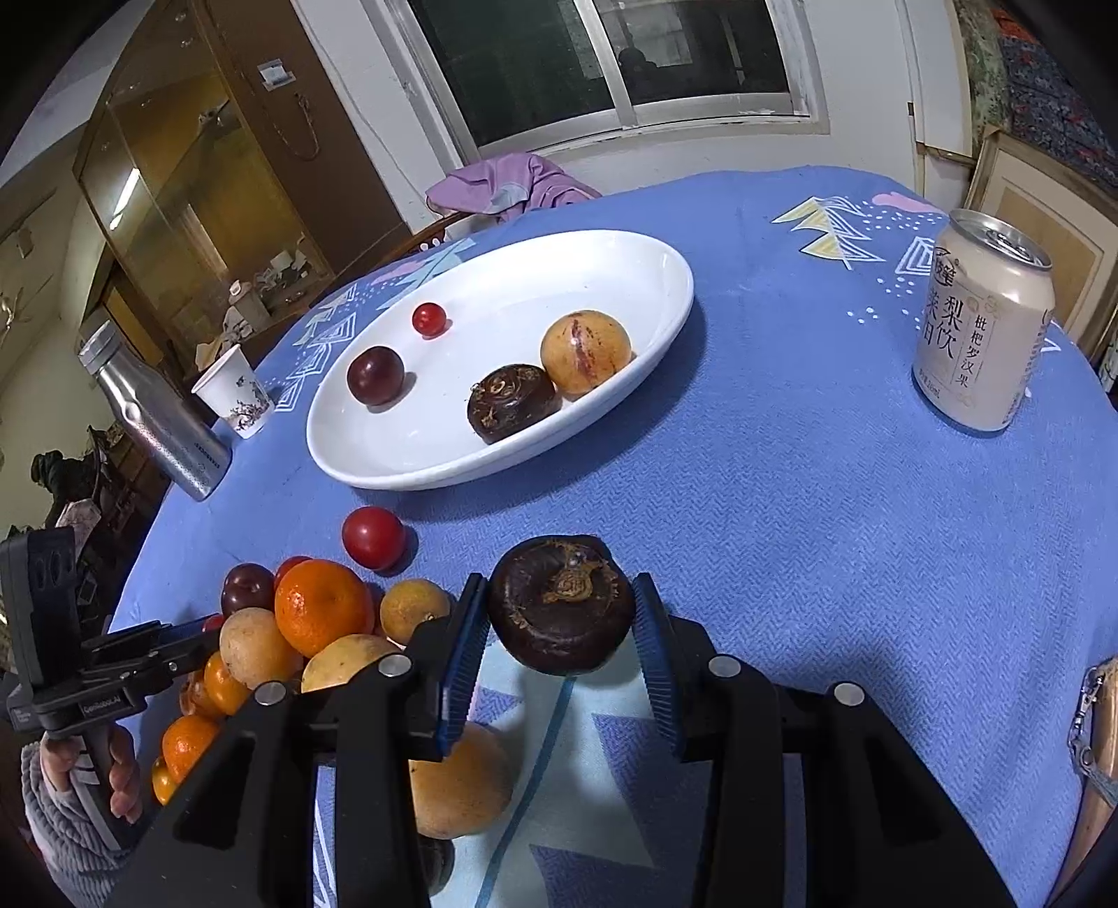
position of the plum wrt camera, x right, y down, z forward, units m?
=> (-0.119, -0.064, 0.254)
